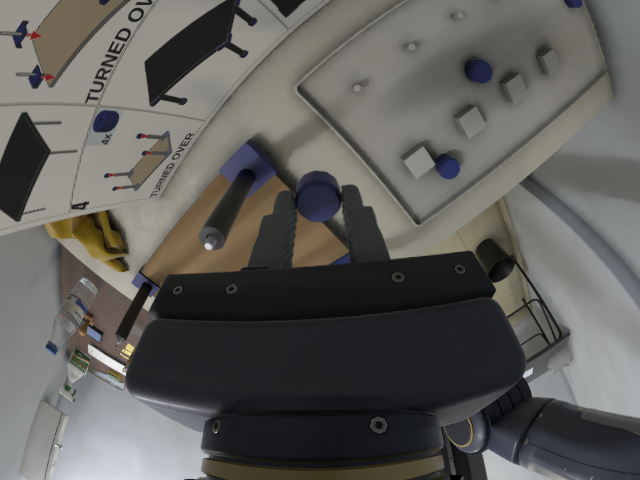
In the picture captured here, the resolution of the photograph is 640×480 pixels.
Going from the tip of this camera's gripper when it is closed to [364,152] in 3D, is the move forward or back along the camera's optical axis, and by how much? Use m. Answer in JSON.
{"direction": "forward", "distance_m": 0.116}

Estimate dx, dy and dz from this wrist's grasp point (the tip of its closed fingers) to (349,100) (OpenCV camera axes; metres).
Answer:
(0.033, -0.125, 0.080)

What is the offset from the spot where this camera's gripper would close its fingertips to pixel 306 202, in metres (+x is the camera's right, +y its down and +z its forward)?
(-0.007, 0.002, -0.009)

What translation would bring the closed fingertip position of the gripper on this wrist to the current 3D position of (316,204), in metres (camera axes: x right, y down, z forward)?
(-0.001, 0.004, -0.008)

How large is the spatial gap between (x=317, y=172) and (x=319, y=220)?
0.102 feet

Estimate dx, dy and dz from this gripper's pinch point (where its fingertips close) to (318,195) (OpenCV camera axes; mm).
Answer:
(0, -1, -12)

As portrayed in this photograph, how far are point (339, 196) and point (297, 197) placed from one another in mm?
26

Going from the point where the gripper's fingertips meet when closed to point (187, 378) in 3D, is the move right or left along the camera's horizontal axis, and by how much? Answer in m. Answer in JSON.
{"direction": "left", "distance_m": 0.031}

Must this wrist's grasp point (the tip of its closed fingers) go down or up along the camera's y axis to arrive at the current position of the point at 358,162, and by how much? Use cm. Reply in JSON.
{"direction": "up", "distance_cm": 6.7}

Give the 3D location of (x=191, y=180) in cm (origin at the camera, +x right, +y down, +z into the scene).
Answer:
(-16.9, -7.8, 29.7)

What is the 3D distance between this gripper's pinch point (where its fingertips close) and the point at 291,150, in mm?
145

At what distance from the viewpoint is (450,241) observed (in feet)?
4.596

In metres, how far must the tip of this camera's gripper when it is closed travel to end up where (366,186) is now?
0.164

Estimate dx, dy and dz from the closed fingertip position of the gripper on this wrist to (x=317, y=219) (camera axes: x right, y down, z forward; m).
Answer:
(-0.001, 0.012, -0.002)

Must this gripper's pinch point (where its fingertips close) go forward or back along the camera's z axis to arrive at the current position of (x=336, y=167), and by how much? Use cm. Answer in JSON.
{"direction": "forward", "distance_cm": 13.2}

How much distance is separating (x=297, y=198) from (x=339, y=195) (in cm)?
2.6

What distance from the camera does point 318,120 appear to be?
0.259m

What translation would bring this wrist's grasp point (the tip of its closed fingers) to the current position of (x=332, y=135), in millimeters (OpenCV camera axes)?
(15, -93, 108)

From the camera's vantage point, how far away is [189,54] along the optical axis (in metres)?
0.149

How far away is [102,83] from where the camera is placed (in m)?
0.110
